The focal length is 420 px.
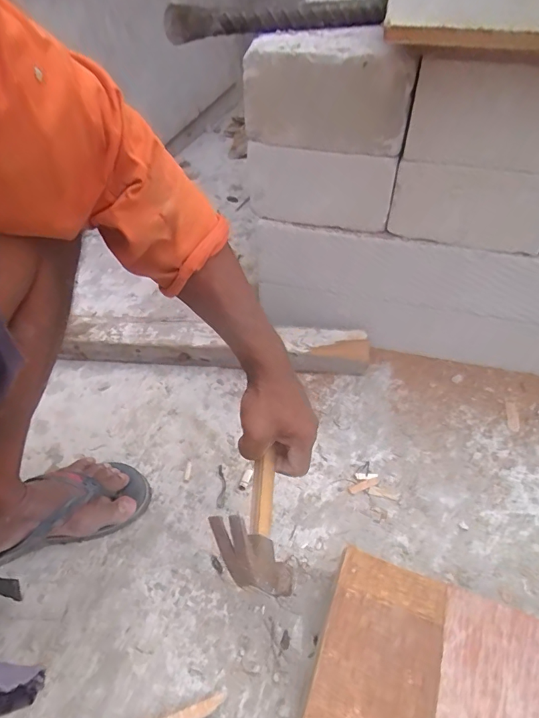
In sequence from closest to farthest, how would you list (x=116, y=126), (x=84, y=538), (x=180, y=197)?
1. (x=116, y=126)
2. (x=180, y=197)
3. (x=84, y=538)

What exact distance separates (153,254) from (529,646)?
47.8 cm

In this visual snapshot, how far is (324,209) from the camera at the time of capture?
611 mm

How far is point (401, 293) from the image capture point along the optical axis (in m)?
0.666

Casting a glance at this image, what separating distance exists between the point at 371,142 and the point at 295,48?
0.131 m

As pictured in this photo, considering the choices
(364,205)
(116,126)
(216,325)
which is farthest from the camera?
(364,205)

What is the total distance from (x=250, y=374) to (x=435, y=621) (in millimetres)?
290

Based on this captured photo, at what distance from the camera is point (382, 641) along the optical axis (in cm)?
35.1

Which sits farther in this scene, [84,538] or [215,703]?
[84,538]

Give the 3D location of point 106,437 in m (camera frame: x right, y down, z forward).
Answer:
(-0.241, 0.119, 0.624)

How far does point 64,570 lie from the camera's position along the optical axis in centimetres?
48.4

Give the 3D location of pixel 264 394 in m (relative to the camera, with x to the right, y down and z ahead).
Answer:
(-0.005, 0.035, 0.393)

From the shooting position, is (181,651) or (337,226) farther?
(337,226)

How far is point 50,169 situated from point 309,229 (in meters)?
0.416

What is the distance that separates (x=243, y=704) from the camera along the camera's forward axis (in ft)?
1.244

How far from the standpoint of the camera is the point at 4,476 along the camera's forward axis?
0.455 metres

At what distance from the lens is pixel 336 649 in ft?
1.139

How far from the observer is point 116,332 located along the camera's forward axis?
2.352ft

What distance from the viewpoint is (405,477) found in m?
0.558

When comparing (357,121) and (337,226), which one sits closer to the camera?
(357,121)

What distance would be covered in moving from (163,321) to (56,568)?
40.3cm

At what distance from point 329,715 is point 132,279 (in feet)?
2.584

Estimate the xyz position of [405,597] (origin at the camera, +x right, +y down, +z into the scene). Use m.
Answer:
(0.131, 0.231, 0.379)
